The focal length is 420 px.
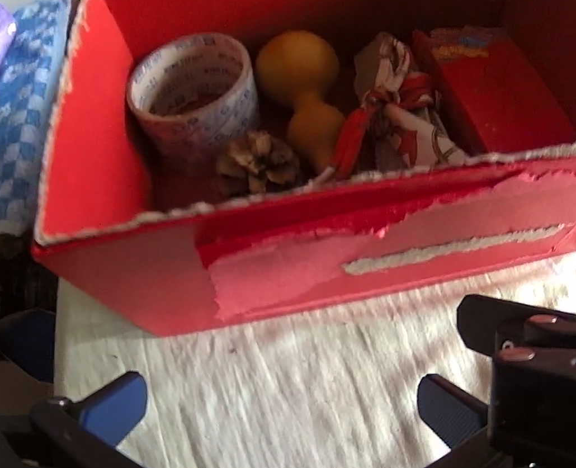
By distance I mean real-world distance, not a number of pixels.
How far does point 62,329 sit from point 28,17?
0.49 metres

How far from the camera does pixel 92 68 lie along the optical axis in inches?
7.37

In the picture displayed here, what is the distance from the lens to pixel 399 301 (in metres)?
0.23

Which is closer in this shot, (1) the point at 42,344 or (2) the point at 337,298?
(2) the point at 337,298

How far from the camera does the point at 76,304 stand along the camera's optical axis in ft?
0.82

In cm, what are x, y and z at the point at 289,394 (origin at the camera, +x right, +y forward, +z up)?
(0.1, 21.5, -8.7)

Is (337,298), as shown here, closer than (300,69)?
Yes

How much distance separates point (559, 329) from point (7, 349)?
0.87m

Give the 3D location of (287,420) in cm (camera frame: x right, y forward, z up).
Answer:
(0.0, 20.8, -10.0)

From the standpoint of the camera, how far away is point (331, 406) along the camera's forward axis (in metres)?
0.21

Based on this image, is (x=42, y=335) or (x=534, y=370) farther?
(x=42, y=335)

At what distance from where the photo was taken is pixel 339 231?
12.7cm

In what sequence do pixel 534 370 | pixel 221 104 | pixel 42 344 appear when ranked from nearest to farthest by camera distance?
pixel 534 370 < pixel 221 104 < pixel 42 344

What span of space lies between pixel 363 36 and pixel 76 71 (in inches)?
8.02

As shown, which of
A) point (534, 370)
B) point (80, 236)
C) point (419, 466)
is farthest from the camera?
point (419, 466)

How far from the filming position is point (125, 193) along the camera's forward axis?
0.701ft

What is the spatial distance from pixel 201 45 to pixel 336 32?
9.5 cm

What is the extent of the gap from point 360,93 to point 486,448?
246 mm

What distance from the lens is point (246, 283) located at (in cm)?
17.2

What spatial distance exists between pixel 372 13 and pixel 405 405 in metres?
0.26

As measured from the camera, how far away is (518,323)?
10.3 centimetres

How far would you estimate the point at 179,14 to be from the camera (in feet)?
0.79

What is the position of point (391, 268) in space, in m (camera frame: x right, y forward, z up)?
(0.049, 0.191, -0.016)
